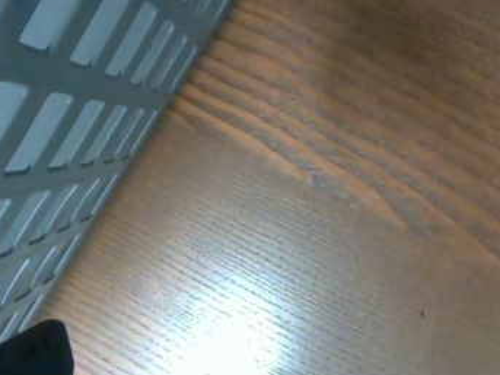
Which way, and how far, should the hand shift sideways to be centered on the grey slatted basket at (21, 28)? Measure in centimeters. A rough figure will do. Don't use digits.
Left by seven centimetres
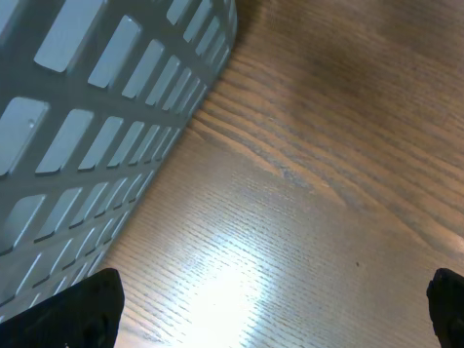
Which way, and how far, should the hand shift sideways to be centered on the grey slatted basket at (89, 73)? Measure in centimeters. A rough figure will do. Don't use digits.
Left by seven centimetres
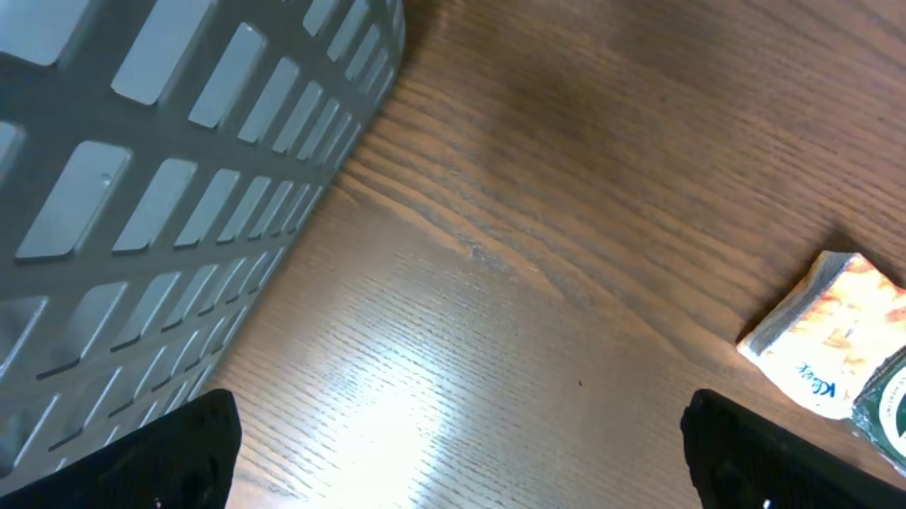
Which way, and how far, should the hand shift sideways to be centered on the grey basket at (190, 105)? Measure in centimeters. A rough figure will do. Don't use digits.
Left by seven centimetres
